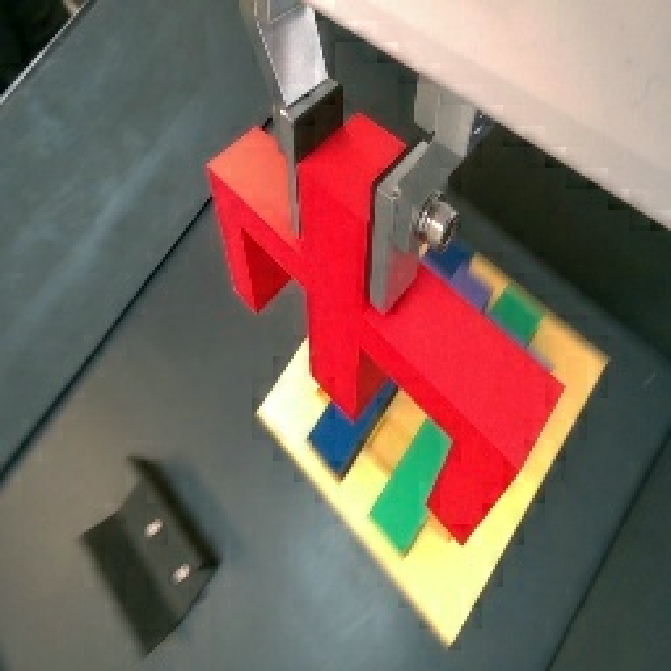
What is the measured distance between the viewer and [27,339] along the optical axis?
487mm

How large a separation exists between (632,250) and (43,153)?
0.62m

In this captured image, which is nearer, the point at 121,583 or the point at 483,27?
the point at 483,27

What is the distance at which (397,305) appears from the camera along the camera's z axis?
14.9 cm

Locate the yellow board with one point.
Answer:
(562, 397)

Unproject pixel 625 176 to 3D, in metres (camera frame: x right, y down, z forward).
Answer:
(0.046, -0.018, 0.062)

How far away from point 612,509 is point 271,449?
0.34 meters

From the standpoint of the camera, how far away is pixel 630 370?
405mm

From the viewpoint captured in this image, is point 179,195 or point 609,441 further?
point 179,195

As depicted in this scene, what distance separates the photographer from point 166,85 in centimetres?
50.8

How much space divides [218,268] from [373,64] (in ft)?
0.91

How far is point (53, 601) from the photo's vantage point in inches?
17.74

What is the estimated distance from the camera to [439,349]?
140 millimetres

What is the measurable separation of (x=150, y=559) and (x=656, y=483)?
0.50m

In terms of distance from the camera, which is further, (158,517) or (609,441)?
(158,517)

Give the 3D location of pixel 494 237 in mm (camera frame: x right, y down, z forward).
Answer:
(190, -84, 467)

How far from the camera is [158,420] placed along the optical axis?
0.48 meters

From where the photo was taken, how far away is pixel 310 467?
0.38 metres
